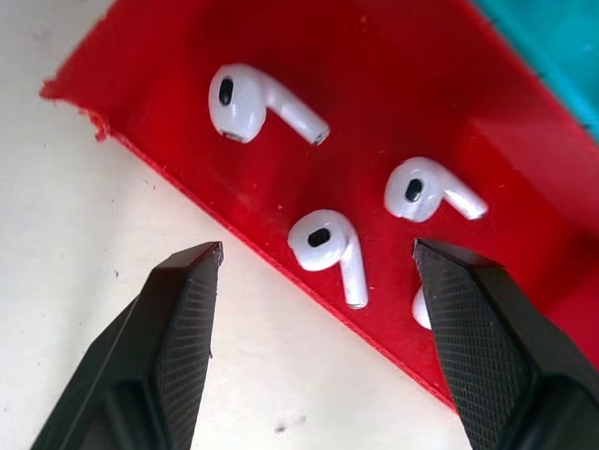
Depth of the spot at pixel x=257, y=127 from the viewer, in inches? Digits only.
4.3
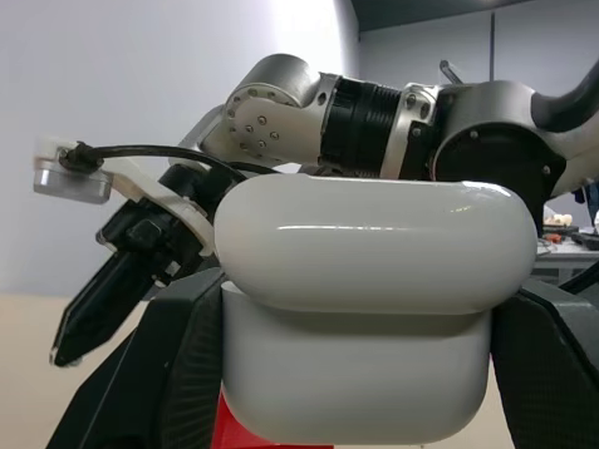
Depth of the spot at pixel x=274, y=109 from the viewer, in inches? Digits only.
11.4
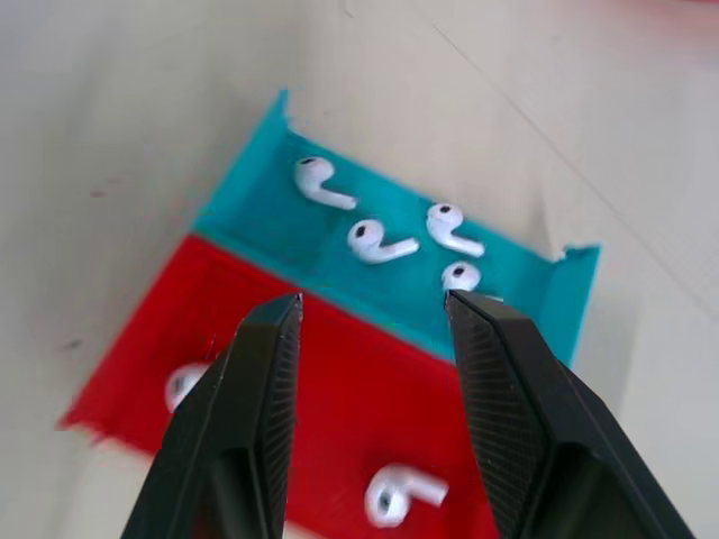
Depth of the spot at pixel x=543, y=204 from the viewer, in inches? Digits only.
9.6
